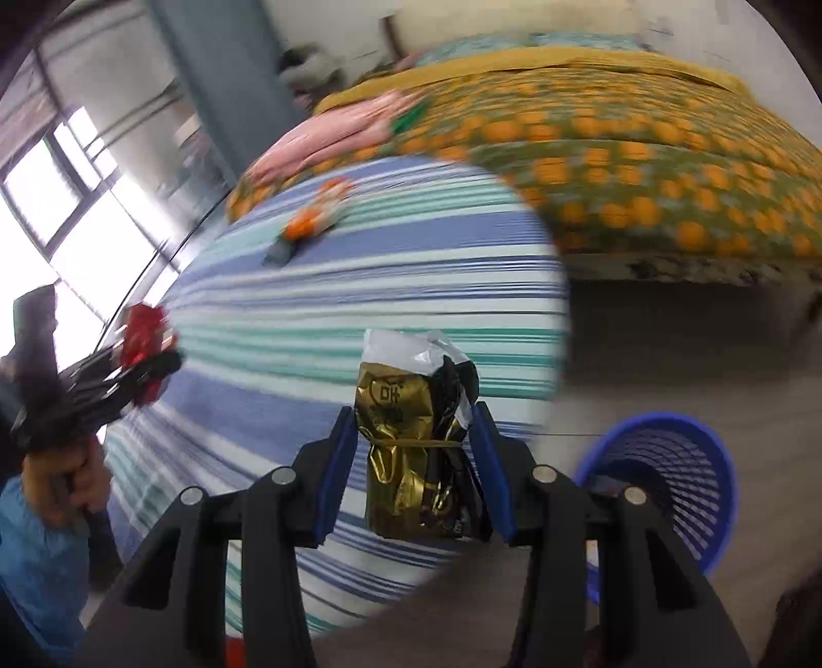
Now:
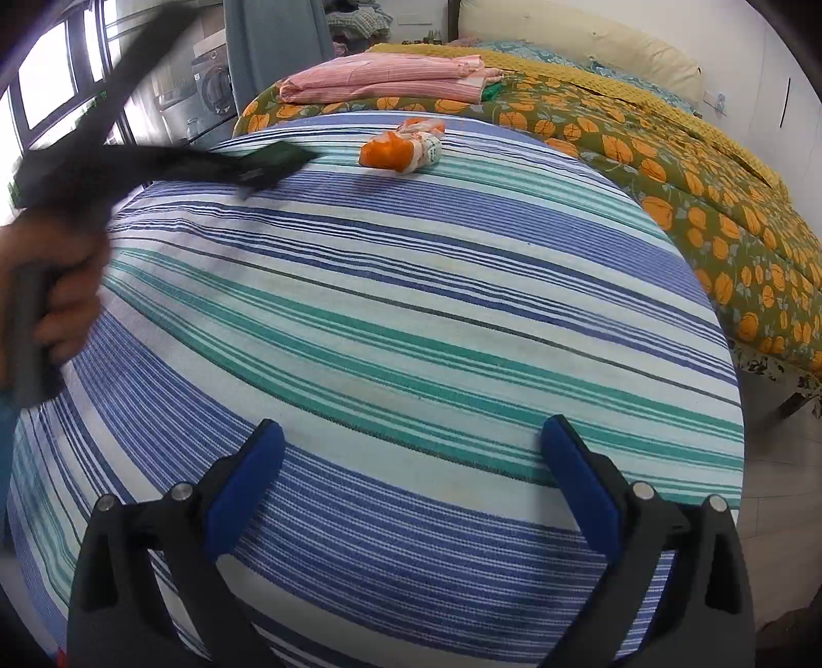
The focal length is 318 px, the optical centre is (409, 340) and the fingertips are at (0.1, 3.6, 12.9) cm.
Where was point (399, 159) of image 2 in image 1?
[308, 230]
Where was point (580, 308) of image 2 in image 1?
[400, 286]
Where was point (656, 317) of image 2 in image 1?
[461, 271]
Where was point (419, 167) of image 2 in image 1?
[326, 227]
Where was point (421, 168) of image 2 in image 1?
[327, 227]
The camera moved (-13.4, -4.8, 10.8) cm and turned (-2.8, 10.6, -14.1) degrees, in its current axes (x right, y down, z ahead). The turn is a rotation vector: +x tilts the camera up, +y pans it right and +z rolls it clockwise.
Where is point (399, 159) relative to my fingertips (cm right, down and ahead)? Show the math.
Match in image 1: (308, 230)
Lens distortion: too large to triangulate
Depth by eye ≈ 20.0 cm
Right of the camera ≈ -0.7 cm
Down from the camera ≈ -12.9 cm
Offset = (right, down, depth) - fingertips = (-0.7, -12.9, 20.0) - (0.1, 3.6, 12.9) = (-0.8, -16.5, 7.1) cm
Between the fingers? no
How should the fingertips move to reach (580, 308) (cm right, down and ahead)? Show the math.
Match in image 1: (400, 286)
Lens distortion: too large to triangulate
Depth by eye ≈ 14.7 cm
Right of the camera ≈ 8.9 cm
Down from the camera ≈ -1.7 cm
Offset = (right, down, depth) - fingertips = (8.9, -1.7, 14.7) - (0.1, 3.6, 12.9) = (8.8, -5.3, 1.8) cm
Between the fingers? no
